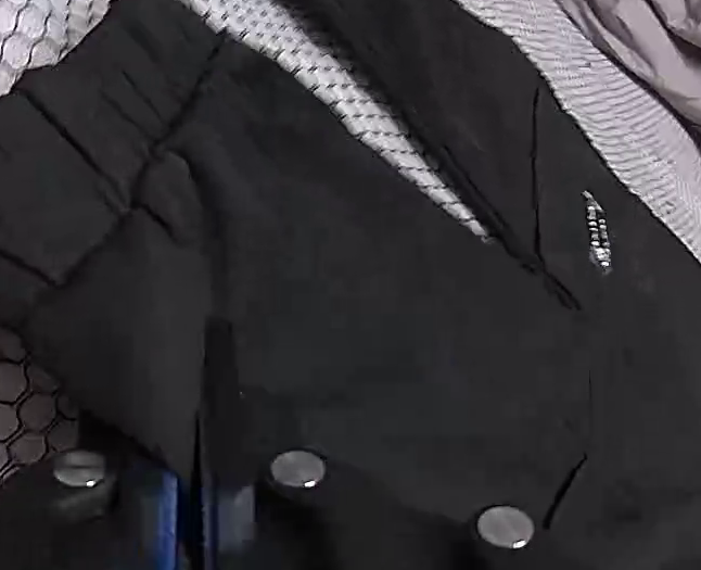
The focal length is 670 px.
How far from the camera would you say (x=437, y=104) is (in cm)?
29.6

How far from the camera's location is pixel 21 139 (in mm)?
129

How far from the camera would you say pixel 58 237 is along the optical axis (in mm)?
124

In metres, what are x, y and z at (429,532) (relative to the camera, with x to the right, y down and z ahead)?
(0.011, 0.029, 0.077)

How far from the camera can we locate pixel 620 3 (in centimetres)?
70.0

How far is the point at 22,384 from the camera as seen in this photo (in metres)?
0.138

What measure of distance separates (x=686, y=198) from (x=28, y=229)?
72.6 centimetres

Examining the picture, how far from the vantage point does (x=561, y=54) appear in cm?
62.8

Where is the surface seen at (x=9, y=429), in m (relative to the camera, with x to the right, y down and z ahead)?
(-0.074, 0.035, 0.134)

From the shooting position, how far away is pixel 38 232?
0.399 ft

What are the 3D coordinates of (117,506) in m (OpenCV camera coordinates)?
(-0.027, 0.029, 0.078)

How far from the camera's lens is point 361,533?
0.241ft

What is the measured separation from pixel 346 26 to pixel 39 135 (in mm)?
193

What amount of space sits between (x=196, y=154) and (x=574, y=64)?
58.2cm

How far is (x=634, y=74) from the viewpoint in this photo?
0.777 metres

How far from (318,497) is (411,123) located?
244 millimetres

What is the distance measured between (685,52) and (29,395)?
87.1cm
